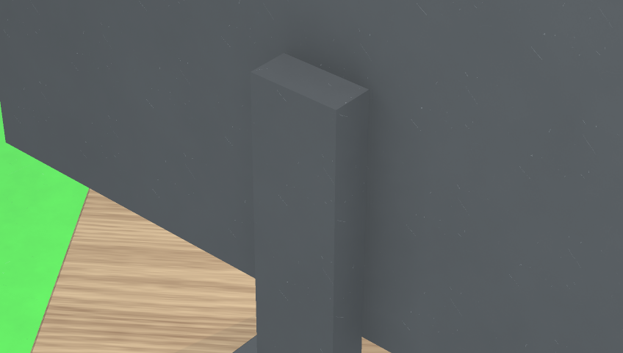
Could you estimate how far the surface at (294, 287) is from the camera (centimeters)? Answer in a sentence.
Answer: The depth at the surface at (294, 287) is 78.9 cm.
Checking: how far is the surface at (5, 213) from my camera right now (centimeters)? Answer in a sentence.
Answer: Seen from the camera, the surface at (5, 213) lies at a depth of 216.6 cm.
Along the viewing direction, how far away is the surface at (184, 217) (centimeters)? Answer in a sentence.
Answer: The camera sees the surface at (184, 217) at a depth of 87.6 cm.
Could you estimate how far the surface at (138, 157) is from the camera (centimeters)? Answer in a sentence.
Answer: The camera sees the surface at (138, 157) at a depth of 88.0 cm.
